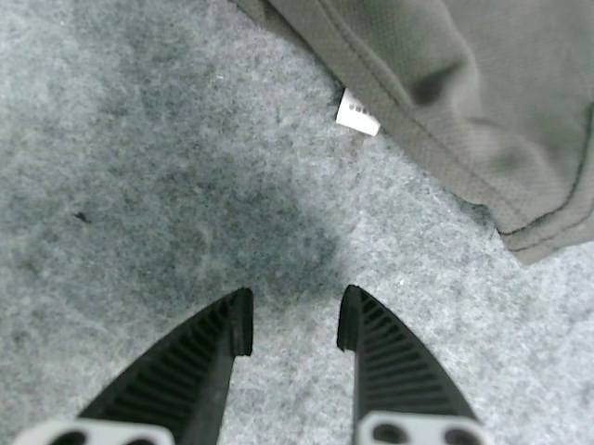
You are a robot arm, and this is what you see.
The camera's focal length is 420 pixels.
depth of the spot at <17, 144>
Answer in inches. ~5.0 in
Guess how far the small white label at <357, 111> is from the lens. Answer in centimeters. ~13.6 cm
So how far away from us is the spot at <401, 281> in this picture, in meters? ~0.135 m
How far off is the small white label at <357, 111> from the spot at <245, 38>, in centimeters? ~4.3 cm
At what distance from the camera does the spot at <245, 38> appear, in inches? ~5.4 in
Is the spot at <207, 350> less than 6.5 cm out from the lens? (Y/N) N
